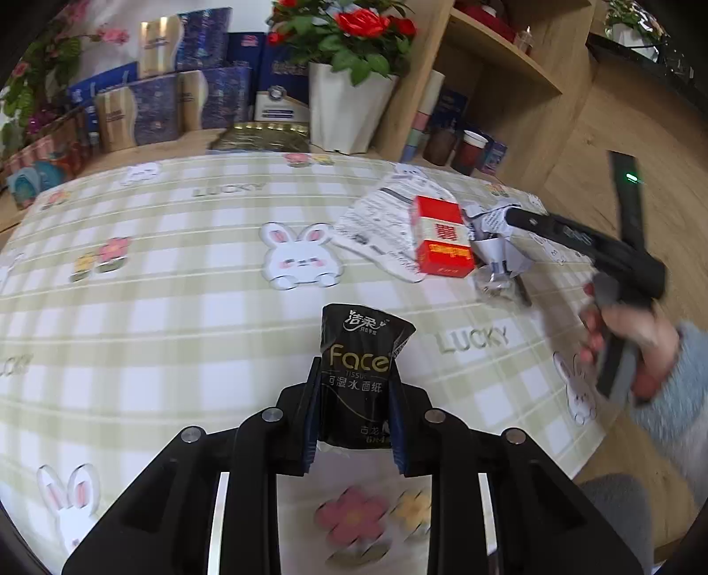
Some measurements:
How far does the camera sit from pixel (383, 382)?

Close to 112 millimeters.

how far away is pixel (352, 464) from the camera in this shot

Looks like 144 millimeters.

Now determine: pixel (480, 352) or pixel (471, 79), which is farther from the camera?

It's pixel (471, 79).

